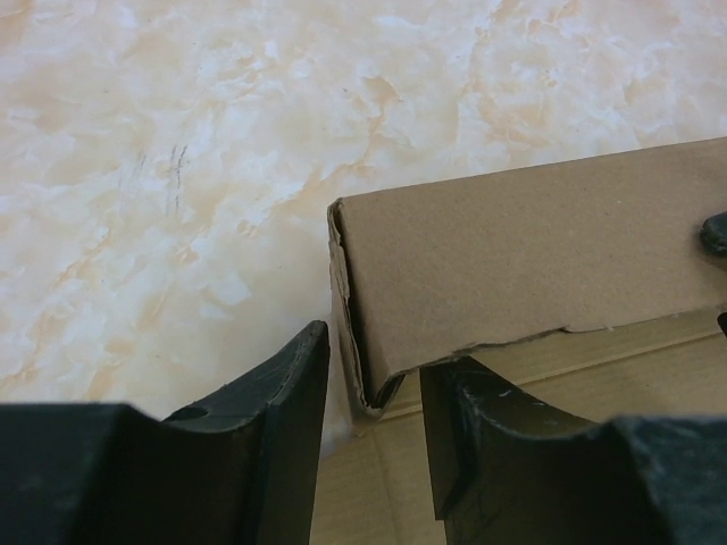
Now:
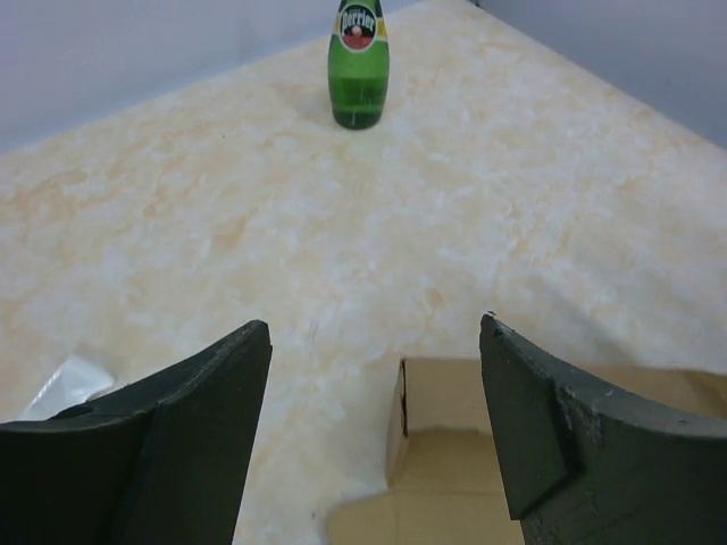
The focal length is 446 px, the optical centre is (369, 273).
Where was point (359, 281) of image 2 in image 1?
[251, 75]
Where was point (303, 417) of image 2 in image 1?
[173, 306]
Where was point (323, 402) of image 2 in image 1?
[206, 276]
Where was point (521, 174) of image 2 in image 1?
out of view
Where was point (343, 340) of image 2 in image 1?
[233, 171]
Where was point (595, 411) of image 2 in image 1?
on the gripper
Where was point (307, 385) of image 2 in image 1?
[174, 252]
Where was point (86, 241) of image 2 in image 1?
out of view
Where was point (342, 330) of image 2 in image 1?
[229, 156]
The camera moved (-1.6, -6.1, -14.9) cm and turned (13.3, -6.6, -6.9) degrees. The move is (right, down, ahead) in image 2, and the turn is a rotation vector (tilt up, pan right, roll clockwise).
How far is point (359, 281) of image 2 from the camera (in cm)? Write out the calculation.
Same point in image 1: (251, 75)
Lens distortion: small
Corrected for the turn = (251, 75) rotated by (-13.3, 6.6, 6.9) degrees = (327, 183)
Parallax in y = 183 - 281 = -98 px
Pixels from centre = 183 - 273 = -90 px
Depth = (focal length * move down - pixels from centre * move ahead) / parallax = (446 * (-6.1) - (-90) * (-14.9)) / (-98) = (-2720.6 - 1341) / (-98) = -4061.6 / (-98) = 41.4 cm
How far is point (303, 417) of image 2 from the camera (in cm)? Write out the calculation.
Same point in image 1: (173, 306)
Lens distortion: small
Corrected for the turn = (173, 306) rotated by (-13.3, 6.6, 6.9) degrees = (217, 389)
Parallax in x = 217 - 303 = -86 px
Pixels from centre = 217 - 369 = -152 px
Depth = (focal length * move right - pixels from centre * move ahead) / parallax = (446 * (-1.6) - (-152) * (-14.9)) / (-86) = (-713.6 - 2264.8) / (-86) = -2978.4 / (-86) = 34.6 cm
